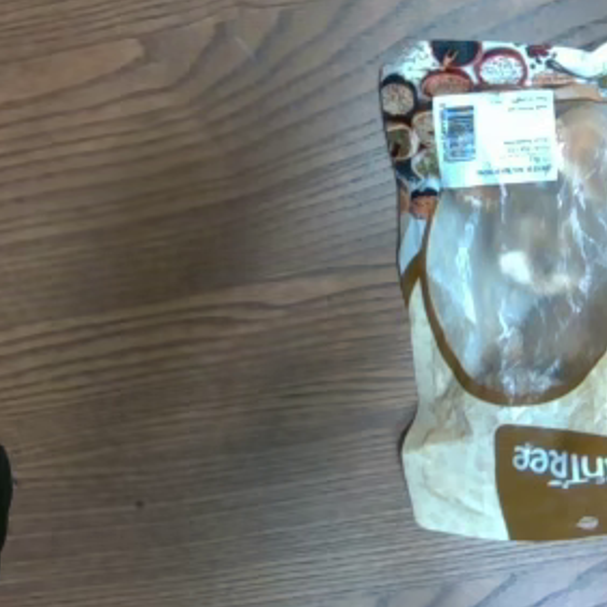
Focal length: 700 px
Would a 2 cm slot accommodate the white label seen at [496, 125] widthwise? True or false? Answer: False
